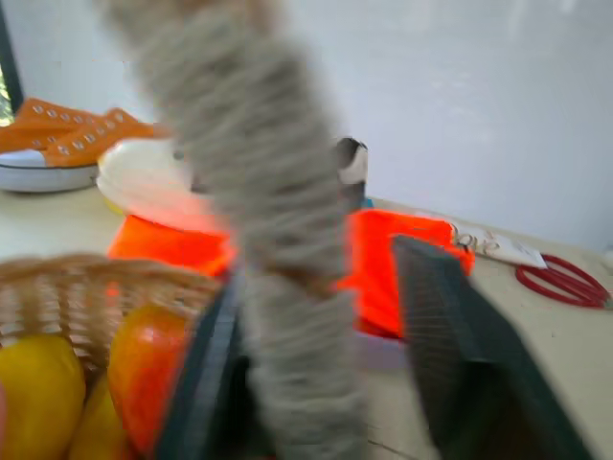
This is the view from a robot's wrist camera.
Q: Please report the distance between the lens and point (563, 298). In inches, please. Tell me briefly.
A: Maybe 15.7 inches.
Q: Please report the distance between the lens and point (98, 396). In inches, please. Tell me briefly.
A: Maybe 7.7 inches.
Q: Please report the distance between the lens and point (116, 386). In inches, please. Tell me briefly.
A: Maybe 7.0 inches.
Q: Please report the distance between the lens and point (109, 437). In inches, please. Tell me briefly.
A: Maybe 6.9 inches.
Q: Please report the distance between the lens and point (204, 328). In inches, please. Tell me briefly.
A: Maybe 2.6 inches.
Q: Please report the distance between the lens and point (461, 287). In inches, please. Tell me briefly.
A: Maybe 2.8 inches.
